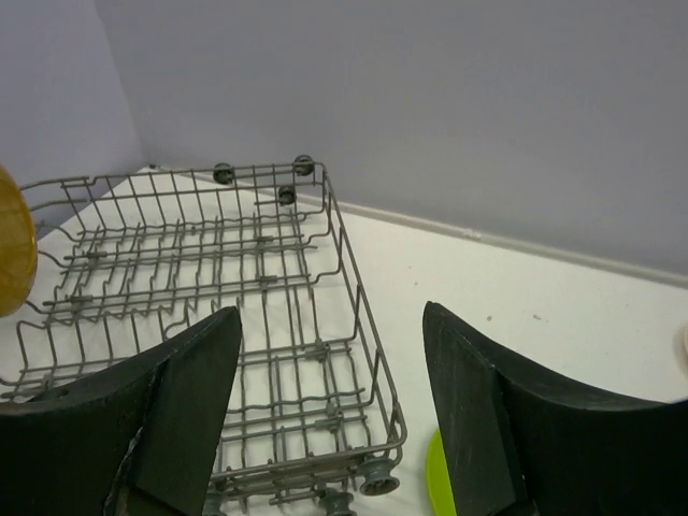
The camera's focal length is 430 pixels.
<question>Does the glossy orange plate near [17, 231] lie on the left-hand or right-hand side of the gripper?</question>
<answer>Left.</answer>
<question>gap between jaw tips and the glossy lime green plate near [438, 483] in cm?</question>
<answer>29.5 centimeters.</answer>
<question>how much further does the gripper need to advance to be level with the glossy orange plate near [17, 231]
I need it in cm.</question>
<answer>17.1 centimeters.</answer>
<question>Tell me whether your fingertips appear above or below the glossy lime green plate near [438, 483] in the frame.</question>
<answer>Above.</answer>
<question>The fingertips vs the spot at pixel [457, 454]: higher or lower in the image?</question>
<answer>Higher.</answer>
